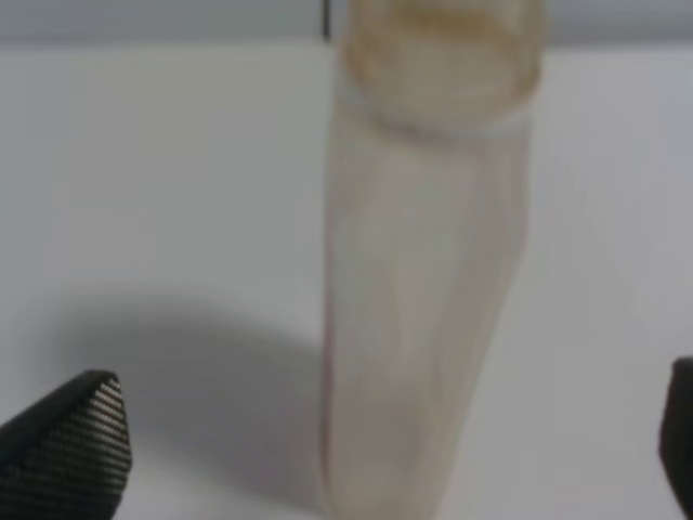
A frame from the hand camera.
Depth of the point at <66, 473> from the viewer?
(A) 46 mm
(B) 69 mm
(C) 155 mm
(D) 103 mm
D
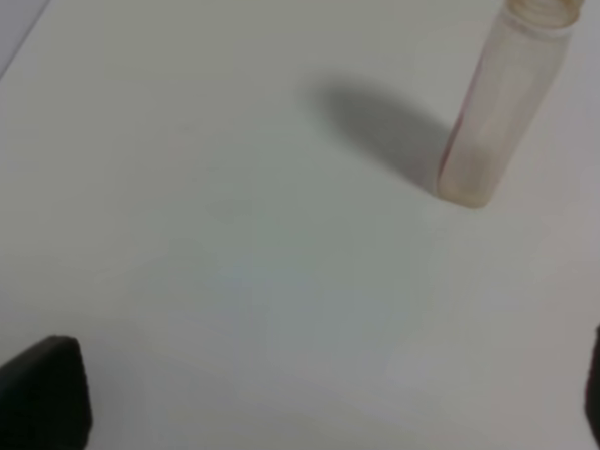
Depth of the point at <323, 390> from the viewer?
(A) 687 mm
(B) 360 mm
B
